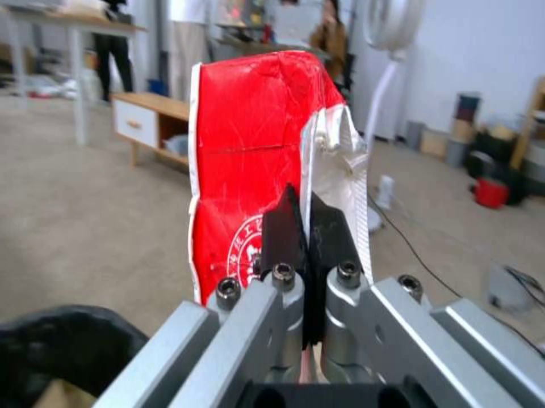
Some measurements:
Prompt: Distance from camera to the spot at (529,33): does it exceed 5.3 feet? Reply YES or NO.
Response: YES.

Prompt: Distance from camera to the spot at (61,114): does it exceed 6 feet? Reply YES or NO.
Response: YES.

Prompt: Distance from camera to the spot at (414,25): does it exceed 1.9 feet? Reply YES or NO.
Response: YES.

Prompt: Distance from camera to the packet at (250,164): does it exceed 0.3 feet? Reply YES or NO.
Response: YES.

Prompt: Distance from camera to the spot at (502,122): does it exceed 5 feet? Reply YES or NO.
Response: YES.

